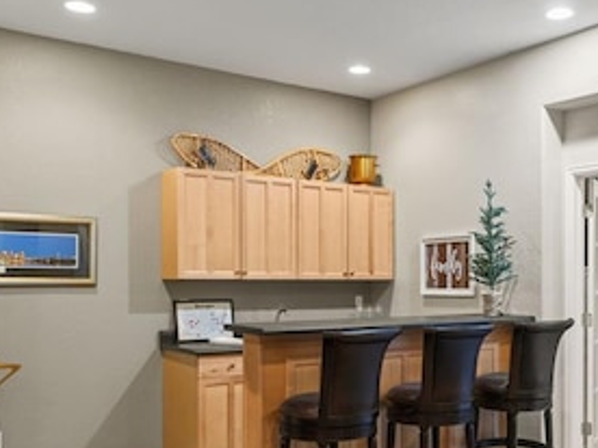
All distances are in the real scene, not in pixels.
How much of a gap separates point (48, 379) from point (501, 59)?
3756mm

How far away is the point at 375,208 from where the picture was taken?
19.8ft

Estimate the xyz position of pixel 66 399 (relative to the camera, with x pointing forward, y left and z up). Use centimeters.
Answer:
(498, 150, -117)

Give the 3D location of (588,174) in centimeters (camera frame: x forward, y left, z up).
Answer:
(463, -192, 33)

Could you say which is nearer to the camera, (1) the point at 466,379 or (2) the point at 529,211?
(1) the point at 466,379

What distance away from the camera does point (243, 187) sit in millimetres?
5424

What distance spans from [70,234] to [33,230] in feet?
0.73

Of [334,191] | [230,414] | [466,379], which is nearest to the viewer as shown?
[466,379]

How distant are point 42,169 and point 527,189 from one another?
10.6 ft

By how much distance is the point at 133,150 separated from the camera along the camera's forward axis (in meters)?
5.36

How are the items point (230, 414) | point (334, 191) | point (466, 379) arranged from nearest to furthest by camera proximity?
1. point (466, 379)
2. point (230, 414)
3. point (334, 191)

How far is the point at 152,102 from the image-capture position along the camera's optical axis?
17.9 feet

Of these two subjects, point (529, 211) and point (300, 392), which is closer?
point (300, 392)

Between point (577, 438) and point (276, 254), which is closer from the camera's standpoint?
point (577, 438)

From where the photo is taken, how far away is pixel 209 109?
569 cm

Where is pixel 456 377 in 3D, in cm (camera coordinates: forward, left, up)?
(386, -86, -84)

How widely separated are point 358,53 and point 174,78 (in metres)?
1.39

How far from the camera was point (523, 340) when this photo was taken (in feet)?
13.2

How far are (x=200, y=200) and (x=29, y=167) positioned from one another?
1.08 metres

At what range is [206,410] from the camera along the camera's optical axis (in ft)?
15.6

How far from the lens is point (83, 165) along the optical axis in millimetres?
5196

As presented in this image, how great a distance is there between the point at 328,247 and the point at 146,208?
1.39 m

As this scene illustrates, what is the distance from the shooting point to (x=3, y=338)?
4.85m
